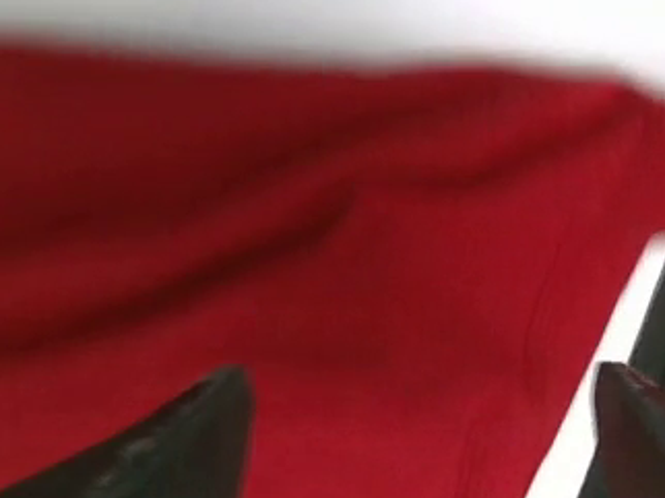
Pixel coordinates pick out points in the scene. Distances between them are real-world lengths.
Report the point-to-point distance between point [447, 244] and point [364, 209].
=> approximately 28mm
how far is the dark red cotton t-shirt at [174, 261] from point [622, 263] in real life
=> approximately 133mm
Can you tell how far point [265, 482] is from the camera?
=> approximately 290mm
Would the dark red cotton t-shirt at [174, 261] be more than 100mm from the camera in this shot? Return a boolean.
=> true
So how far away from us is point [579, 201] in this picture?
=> approximately 223mm
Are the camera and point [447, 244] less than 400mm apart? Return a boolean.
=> true
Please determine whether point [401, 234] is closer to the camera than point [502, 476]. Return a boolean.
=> true
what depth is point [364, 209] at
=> approximately 225mm
